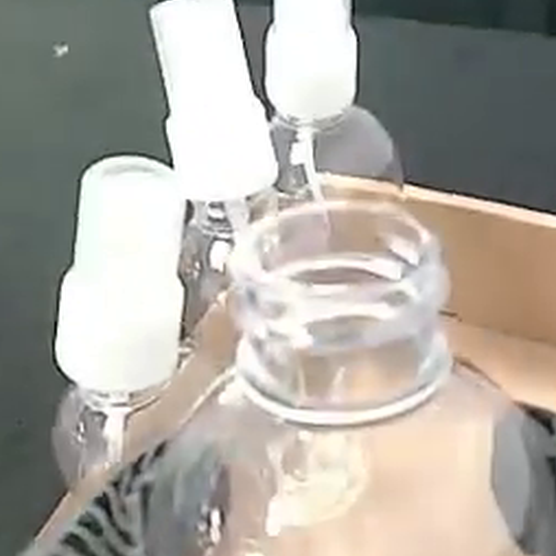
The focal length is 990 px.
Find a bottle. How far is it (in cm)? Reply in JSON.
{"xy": [346, 515], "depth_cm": 10.1}
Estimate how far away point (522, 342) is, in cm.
35.0
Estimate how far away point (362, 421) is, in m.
0.100
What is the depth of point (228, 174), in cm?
23.9
